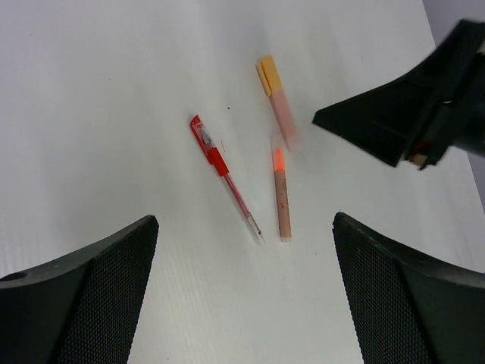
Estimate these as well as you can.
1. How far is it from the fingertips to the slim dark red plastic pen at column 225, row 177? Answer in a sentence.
The Euclidean distance from the gripper fingertips to the slim dark red plastic pen at column 225, row 177 is 15.9 centimeters.
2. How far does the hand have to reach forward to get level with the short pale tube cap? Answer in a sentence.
The along-axis distance from the fingertips to the short pale tube cap works out to 21.3 centimeters.
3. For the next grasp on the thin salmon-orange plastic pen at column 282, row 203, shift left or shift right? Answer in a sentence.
In this image, the thin salmon-orange plastic pen at column 282, row 203 sits on the gripper's right.
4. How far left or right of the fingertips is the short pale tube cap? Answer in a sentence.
The horizontal offset in the image from the tool tip to the short pale tube cap is 3.8 centimeters right.
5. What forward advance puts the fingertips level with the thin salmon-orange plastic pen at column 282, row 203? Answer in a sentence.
The along-axis distance from the fingertips to the thin salmon-orange plastic pen at column 282, row 203 works out to 11.5 centimeters.
